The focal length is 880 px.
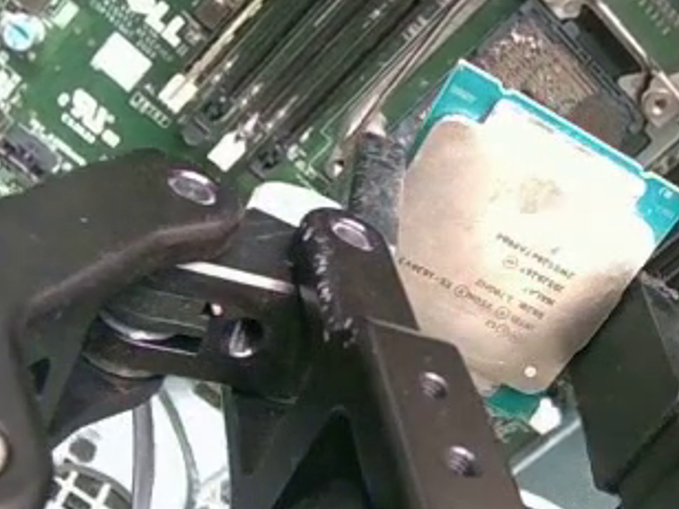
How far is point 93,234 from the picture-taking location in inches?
3.59

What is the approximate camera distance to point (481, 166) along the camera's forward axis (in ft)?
0.445

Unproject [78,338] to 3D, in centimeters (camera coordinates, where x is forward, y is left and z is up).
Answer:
(9.2, 2.6, -0.9)

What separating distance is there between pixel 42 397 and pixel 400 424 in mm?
36

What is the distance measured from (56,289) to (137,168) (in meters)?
0.027

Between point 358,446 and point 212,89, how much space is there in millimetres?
192

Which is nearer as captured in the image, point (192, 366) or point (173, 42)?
point (192, 366)

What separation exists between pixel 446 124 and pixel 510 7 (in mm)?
128

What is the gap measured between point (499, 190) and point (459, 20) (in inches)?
5.01

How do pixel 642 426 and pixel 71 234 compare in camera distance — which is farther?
pixel 642 426

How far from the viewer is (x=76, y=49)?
0.266m

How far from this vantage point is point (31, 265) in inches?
3.29

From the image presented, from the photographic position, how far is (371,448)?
79mm

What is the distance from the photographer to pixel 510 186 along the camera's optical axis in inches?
5.37

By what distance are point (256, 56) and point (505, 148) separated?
0.138 meters

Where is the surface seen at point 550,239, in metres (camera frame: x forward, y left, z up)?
(0.139, -0.034, 0.003)

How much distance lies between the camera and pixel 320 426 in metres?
0.091

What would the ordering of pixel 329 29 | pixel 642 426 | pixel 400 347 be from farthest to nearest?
1. pixel 329 29
2. pixel 642 426
3. pixel 400 347

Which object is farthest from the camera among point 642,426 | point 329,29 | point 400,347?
point 329,29

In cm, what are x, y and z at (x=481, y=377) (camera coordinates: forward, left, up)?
(15.1, -2.5, -2.2)

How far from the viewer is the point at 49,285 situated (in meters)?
0.082

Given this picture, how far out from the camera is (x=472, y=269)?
143 mm

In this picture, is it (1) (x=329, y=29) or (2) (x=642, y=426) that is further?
(1) (x=329, y=29)
